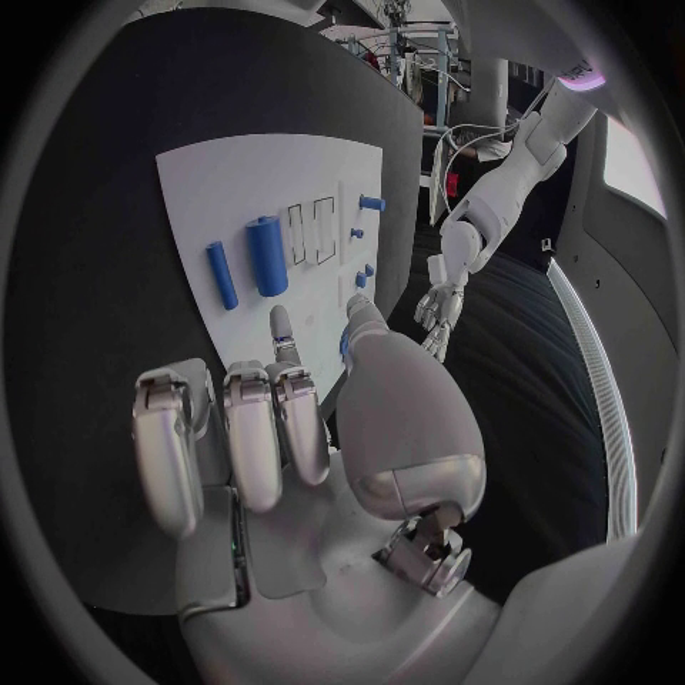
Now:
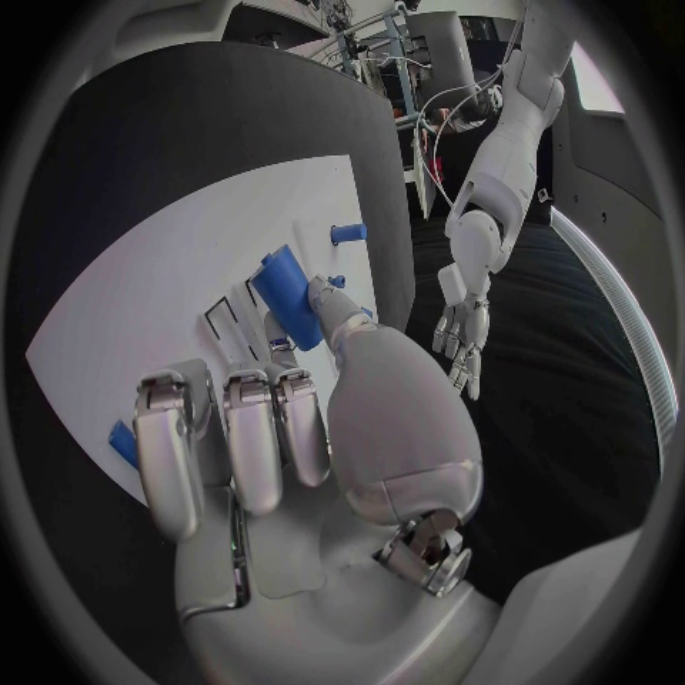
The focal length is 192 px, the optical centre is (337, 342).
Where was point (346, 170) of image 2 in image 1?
[377, 159]
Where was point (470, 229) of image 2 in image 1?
[457, 232]
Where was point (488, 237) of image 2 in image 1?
[469, 242]
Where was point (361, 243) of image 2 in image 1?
[378, 214]
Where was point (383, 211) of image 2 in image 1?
[396, 201]
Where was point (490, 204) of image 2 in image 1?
[478, 222]
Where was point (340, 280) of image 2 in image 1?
[359, 233]
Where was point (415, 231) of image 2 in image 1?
[420, 234]
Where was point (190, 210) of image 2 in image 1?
[288, 144]
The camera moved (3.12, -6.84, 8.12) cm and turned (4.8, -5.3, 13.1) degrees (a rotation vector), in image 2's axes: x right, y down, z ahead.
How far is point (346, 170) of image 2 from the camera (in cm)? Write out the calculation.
Match in image 1: (377, 159)
Lens distortion: too large to triangulate
Depth: about 24.9 cm
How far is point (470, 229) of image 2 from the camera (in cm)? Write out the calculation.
Match in image 1: (457, 232)
Lens distortion: too large to triangulate
Depth: about 20.7 cm
